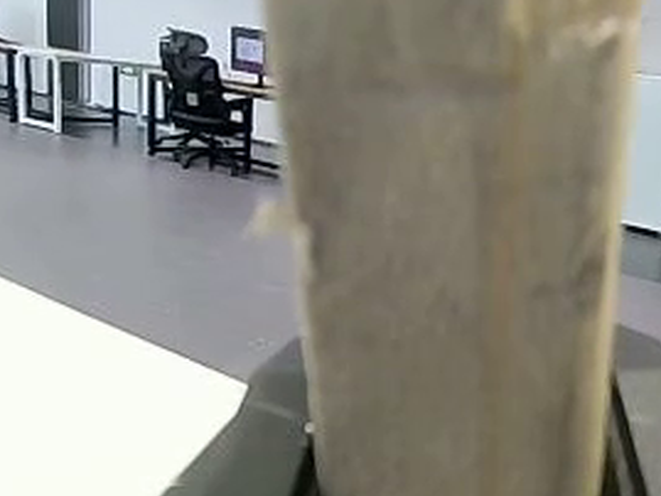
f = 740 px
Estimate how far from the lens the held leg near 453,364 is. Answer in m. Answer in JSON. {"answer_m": 0.057}
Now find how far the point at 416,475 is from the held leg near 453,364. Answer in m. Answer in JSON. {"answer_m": 0.011}
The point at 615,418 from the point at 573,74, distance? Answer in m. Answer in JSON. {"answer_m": 0.034}
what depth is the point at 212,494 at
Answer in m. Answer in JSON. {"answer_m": 0.063}
